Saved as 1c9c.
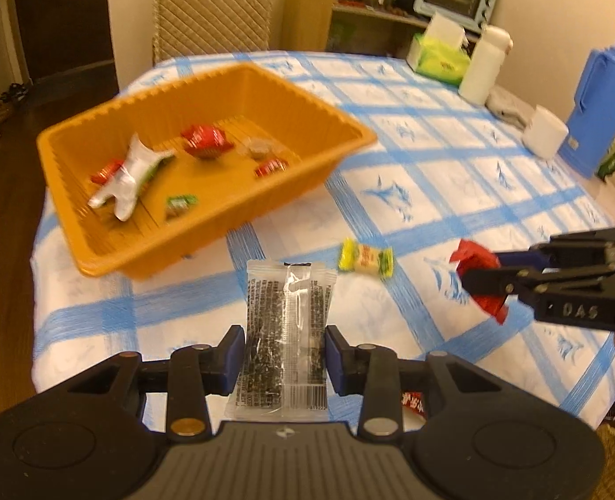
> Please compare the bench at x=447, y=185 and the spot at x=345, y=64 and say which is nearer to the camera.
the bench at x=447, y=185
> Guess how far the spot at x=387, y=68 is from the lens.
0.626 m
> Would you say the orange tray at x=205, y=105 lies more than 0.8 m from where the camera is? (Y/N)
N
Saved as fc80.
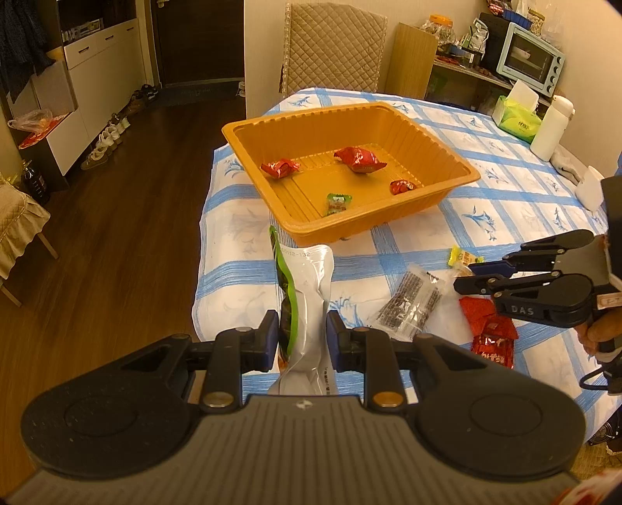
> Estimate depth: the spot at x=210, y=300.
0.270 m
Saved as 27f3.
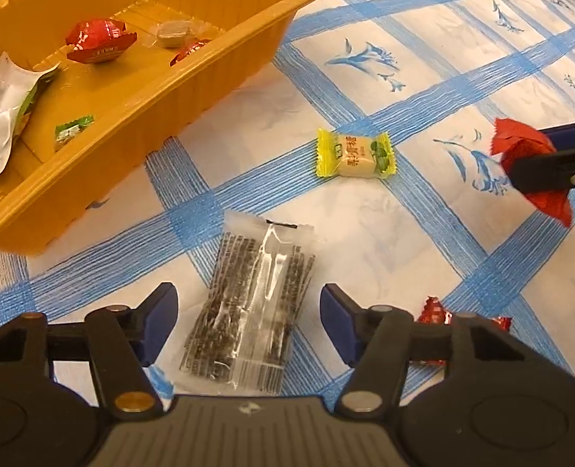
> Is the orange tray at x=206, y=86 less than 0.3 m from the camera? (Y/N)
Y
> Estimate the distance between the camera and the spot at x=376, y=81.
0.258 m
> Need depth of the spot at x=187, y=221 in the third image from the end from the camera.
0.196 m
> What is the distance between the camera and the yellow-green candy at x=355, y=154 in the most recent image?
0.209 m
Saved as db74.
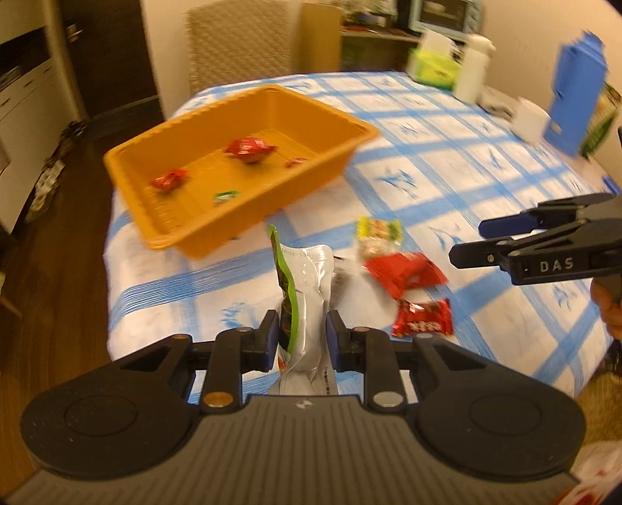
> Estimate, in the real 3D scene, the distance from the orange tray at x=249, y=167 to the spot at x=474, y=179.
0.324 m
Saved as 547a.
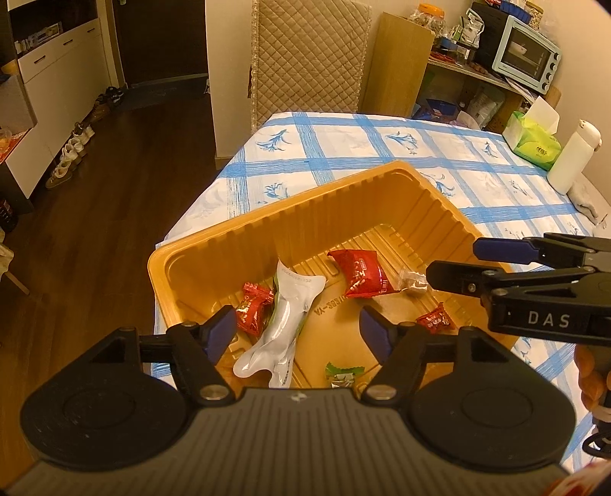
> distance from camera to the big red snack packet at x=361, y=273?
0.238 m
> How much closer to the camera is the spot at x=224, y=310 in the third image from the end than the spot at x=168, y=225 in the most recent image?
1.068 m
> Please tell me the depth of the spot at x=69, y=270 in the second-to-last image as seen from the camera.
1.110 m
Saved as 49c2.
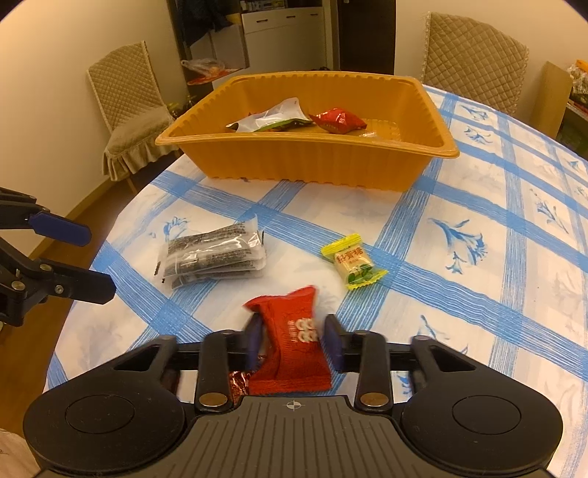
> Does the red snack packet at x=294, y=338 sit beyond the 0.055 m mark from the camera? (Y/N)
Y
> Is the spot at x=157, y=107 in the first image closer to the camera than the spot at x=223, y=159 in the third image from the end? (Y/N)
Y
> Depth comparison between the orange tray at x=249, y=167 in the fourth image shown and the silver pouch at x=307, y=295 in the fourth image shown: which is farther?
the orange tray
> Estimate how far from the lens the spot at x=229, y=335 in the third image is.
0.151 m
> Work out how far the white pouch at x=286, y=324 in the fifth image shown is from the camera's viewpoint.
0.216 m
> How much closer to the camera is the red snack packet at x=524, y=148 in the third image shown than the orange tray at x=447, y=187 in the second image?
0.123 m
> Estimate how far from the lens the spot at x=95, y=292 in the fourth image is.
1.050 m
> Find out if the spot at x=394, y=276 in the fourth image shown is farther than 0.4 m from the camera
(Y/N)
N
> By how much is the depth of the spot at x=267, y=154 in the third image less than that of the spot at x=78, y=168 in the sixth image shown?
1.172 m
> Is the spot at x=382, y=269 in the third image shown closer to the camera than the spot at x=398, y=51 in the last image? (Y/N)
Y
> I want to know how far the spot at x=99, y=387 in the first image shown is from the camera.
0.073 m
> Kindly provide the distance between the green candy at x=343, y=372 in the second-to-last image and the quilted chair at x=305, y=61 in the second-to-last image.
1.021 m
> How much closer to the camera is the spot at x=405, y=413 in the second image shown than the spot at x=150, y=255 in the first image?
0.154 m
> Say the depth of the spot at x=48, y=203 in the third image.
0.151 m
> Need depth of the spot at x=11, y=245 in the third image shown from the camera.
0.149 m
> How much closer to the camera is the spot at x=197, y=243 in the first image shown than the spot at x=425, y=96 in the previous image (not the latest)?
0.944 m
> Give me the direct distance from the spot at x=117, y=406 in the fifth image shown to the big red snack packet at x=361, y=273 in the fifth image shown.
0.213 m
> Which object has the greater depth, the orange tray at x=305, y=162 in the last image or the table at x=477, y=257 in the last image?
the orange tray
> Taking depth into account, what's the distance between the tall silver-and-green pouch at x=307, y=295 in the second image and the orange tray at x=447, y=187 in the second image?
0.234 m
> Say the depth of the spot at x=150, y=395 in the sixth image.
0.053 m
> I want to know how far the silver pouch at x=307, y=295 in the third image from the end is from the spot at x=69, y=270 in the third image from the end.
1.540 m
